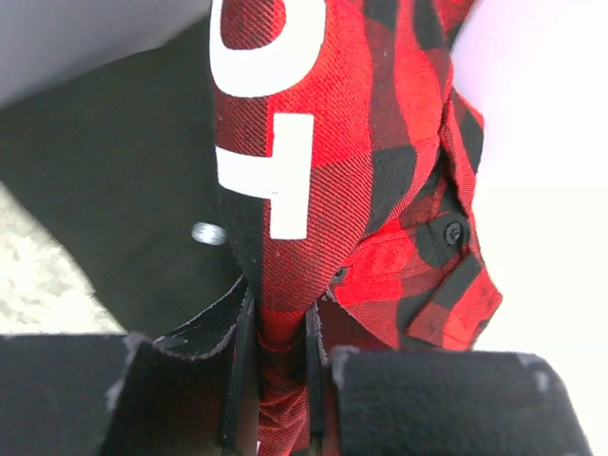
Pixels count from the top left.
> What distance separates the surface at (318, 324) from the camera?
8.7 centimeters
> does the surface at (115, 292) exceed 30 centimeters in distance from the camera
no
> Verify: the surface at (327, 264) has smaller depth from the camera than the surface at (400, 324).
yes
